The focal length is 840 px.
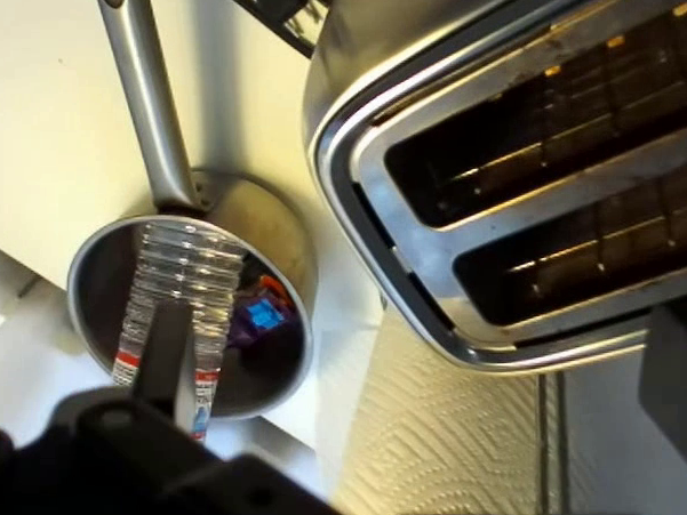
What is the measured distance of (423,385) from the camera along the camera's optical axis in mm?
401

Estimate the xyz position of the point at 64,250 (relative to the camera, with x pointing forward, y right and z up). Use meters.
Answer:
(0.600, -0.205, 0.005)

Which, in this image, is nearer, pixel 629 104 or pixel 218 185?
pixel 629 104

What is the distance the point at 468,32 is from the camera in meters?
0.26

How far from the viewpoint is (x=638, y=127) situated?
28.2 centimetres

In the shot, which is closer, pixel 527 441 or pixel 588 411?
pixel 527 441

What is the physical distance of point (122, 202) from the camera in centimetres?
56.0

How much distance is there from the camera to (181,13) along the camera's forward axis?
46.9 cm

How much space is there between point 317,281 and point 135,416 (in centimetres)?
44.7

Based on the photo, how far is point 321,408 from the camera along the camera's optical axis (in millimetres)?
574

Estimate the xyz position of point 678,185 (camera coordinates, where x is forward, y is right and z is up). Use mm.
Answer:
(327, 124, 27)

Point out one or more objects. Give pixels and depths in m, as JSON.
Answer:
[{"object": "bottle", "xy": [190, 259], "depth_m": 0.481}, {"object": "pot", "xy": [273, 232], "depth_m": 0.483}, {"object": "purple packet", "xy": [261, 312], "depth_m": 0.517}]

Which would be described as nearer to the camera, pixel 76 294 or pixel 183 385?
pixel 183 385

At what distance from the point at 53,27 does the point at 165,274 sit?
16.6 centimetres

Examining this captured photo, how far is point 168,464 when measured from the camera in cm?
10.2

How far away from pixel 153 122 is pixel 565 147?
20.4 centimetres

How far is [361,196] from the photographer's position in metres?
0.31

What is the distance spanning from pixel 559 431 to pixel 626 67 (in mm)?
154
